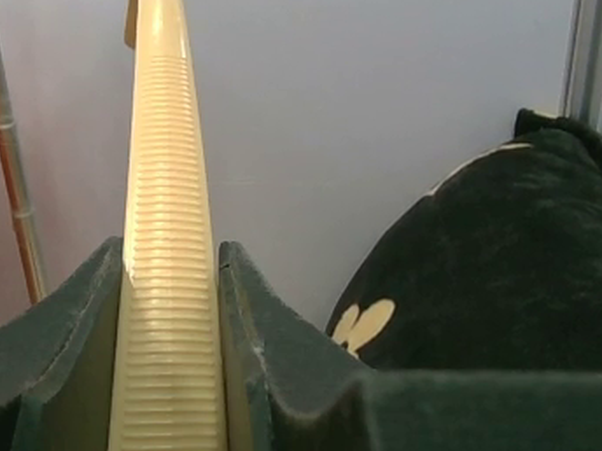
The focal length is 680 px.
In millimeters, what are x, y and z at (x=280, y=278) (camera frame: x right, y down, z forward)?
(-27, 65, 852)

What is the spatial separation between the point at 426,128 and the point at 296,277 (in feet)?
0.778

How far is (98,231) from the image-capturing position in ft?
2.717

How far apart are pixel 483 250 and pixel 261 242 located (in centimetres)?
36.7

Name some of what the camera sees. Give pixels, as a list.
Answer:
- ribbed hanger [170,366]

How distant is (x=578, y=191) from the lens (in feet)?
1.967

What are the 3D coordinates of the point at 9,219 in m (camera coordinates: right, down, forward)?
(-0.368, -0.006, 0.822)

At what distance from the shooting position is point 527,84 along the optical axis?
74.6cm

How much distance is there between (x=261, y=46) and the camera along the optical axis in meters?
0.729

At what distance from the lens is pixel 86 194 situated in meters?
0.807

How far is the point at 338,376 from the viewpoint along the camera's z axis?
80 mm

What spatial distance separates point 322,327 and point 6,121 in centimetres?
46.6

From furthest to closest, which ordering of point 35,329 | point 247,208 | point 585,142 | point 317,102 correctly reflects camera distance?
point 247,208 > point 317,102 > point 585,142 > point 35,329

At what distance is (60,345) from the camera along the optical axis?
0.285ft

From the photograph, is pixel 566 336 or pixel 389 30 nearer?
pixel 566 336

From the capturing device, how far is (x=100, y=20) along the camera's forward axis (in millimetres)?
716

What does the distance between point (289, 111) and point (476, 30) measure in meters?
0.211

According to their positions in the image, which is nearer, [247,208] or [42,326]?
[42,326]
